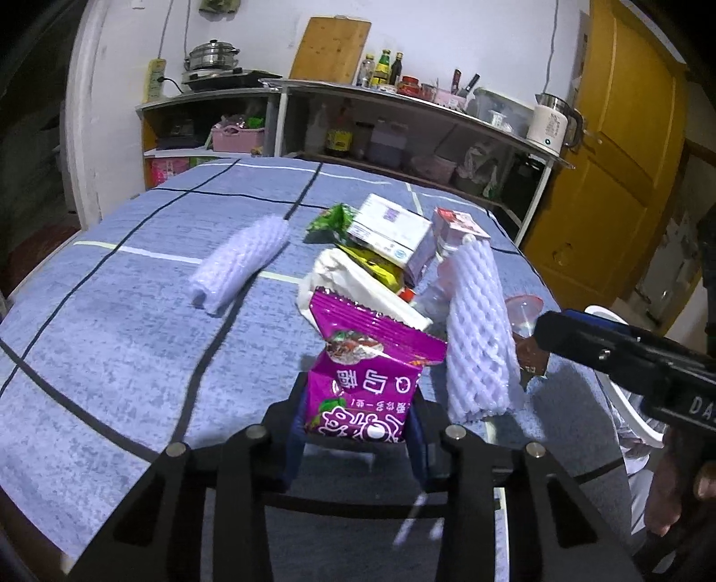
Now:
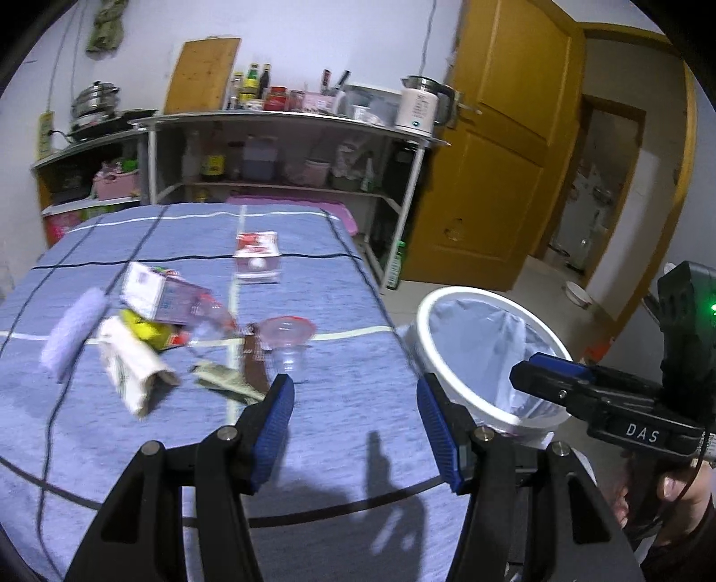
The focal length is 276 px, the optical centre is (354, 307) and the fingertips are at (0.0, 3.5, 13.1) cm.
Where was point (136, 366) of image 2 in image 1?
[403, 312]
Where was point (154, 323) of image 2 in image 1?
[398, 268]
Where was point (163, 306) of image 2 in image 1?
[417, 252]
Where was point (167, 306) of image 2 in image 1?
[419, 254]
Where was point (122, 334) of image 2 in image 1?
[360, 272]
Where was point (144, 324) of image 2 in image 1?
[381, 267]
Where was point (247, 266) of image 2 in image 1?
[461, 240]
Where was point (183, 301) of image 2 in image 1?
[425, 254]
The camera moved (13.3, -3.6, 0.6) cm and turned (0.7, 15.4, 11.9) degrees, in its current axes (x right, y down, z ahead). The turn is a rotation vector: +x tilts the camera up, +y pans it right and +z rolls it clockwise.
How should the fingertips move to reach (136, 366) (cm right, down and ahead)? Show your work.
In image 1: (403, 312)
Lens distortion: too large to triangulate
Estimated depth ≈ 14.0 cm
Right of the camera ≈ -14.6 cm
Down from the camera ≈ 3.9 cm
Offset = (right, down, depth) - fingertips = (-14.6, 3.9, 14.0) - (0.0, 3.5, 13.1) = (-14.6, 0.4, 0.9) cm
Would closing now pinch that exact spot? no
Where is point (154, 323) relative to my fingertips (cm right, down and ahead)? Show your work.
In image 1: (398, 268)
Lens distortion: too large to triangulate
Estimated depth ≈ 18.0 cm
Right of the camera ≈ -16.1 cm
Down from the camera ≈ 1.2 cm
Offset = (right, down, depth) - fingertips = (-16.1, 1.2, 18.0) - (0.0, 3.5, 13.1) = (-16.1, -2.3, 4.9) cm
Would closing now pinch that exact spot? no
